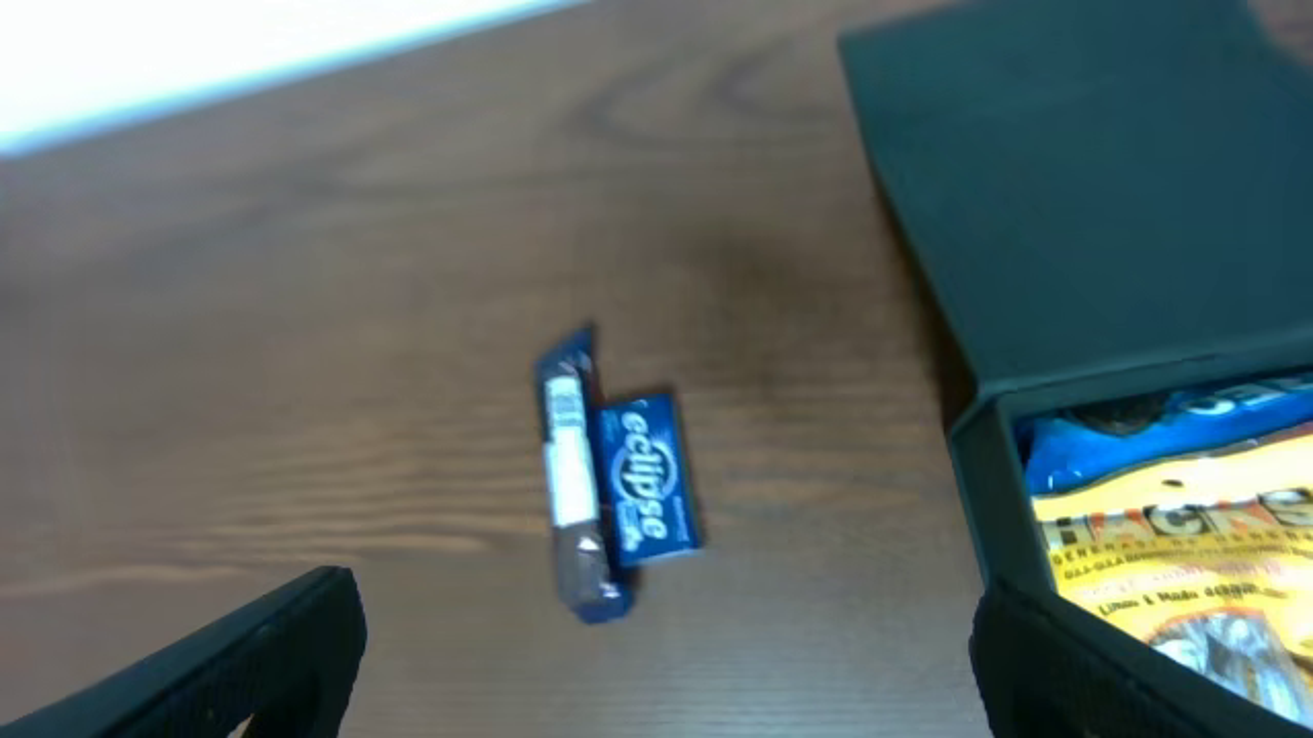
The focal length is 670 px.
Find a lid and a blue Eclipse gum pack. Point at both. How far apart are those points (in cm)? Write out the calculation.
Lid: pixel (1088, 130), depth: about 32.7 cm
Blue Eclipse gum pack: pixel (645, 468), depth: about 32.2 cm
Gap in the image plane: about 27.5 cm
Depth gap = 32.7 - 32.2 = 0.5 cm
Straight-line distance = sqrt(gap in the image plane^2 + depth gap^2) = sqrt(27.5^2 + 0.5^2) = 27.5 cm
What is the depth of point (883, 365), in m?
0.333
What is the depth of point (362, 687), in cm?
34.7
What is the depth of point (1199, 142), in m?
0.300
